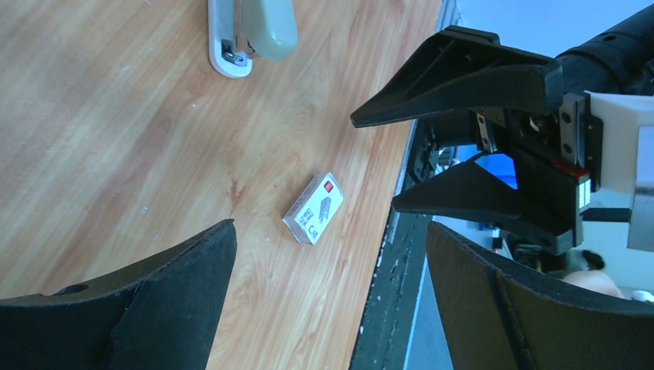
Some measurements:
Give the lateral move that would center the gripper on the small white staple box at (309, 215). Measure in mm. Number only. Use signs: + is right.
-17

How close are the fingertips to the stapler at (253, 27), distance-wise (mm)? Number only.
120

With 40 millimeters more along my pointing direction, would I still be short of the small white staple box?
Yes

